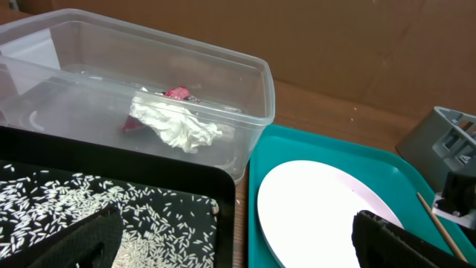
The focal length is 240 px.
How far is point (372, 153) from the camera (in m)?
0.434
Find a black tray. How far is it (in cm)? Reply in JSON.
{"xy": [32, 148], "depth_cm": 24.7}
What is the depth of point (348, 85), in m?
0.605
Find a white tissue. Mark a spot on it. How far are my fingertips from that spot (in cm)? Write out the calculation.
Where the fingertips would meet: at (236, 220), depth ≈ 9.5 cm
White tissue: at (186, 133), depth ≈ 27.3 cm
Ahead = object depth − fingertip depth = 27.3 − 9.5 = 17.8 cm
Right of the fingertips ≈ -5.8 cm
Down from the fingertips ≈ -3.5 cm
Total distance = √(ahead² + right² + down²) = √(17.8² + (-5.8)² + (-3.5)²) = 19.0 cm
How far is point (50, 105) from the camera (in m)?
0.259
